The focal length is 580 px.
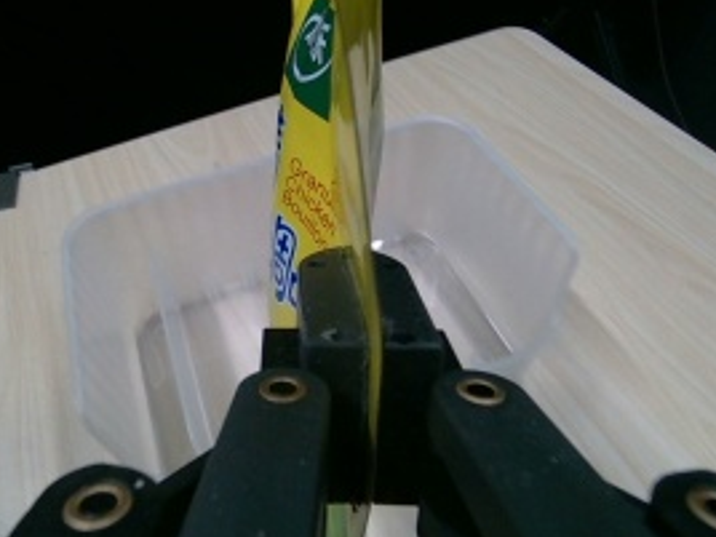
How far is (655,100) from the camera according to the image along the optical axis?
54.82 inches

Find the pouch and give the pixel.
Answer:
[329,118]

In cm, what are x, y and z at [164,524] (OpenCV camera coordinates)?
(-1.9, 2.5, 5.5)

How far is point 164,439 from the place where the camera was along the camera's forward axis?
315 millimetres

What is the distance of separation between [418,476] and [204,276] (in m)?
0.298

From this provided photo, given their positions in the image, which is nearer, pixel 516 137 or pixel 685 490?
pixel 685 490

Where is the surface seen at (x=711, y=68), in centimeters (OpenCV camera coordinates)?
(72.8, -41.8, 128.4)

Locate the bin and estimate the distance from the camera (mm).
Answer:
(124, 279), 332 mm

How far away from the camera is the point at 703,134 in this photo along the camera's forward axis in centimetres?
137.4

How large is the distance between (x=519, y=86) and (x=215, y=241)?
0.331 metres

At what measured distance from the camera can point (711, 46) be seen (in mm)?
1259

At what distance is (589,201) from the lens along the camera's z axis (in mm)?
439

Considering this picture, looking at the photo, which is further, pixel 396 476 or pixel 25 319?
pixel 25 319

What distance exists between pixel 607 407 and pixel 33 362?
0.337 meters

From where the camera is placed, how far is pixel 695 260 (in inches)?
15.90

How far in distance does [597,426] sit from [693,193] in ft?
0.700

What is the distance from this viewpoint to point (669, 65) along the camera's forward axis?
1329 mm

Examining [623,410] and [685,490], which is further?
[623,410]

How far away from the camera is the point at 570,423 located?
1.074ft
